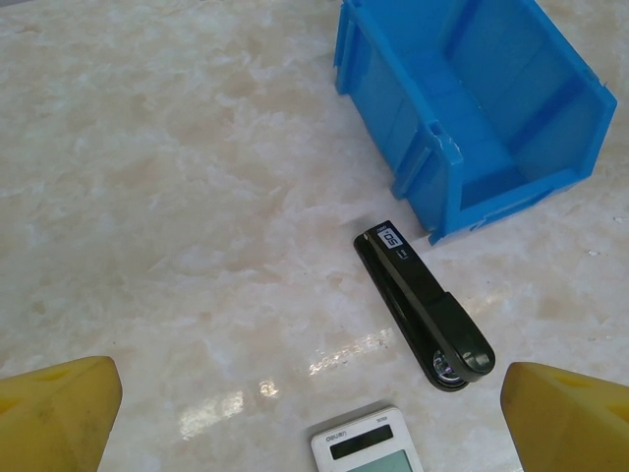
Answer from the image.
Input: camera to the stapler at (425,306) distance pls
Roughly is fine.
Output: In this image, the depth of the stapler at (425,306) is roughly 30 cm.
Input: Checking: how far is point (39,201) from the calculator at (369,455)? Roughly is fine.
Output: The real-world distance between point (39,201) and the calculator at (369,455) is approximately 38 cm.
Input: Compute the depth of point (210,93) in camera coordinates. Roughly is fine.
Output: The camera is separated from point (210,93) by 42 cm.
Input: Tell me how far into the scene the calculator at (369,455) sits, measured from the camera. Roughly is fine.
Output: The calculator at (369,455) has a depth from the camera of 30 cm.
